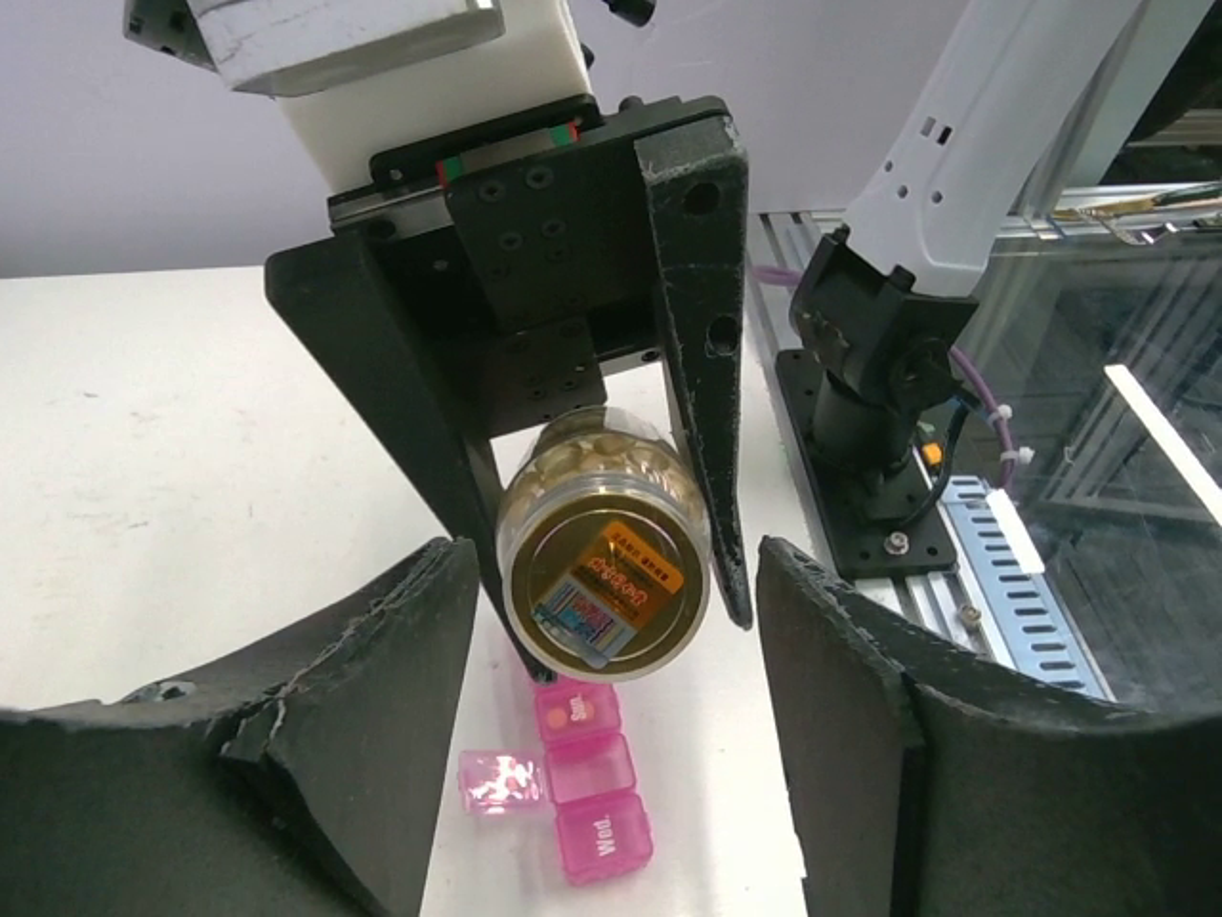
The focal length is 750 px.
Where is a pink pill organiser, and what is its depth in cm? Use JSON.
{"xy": [583, 774], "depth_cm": 33.7}
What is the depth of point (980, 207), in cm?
34.5
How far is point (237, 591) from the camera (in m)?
0.43
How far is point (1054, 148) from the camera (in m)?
0.64
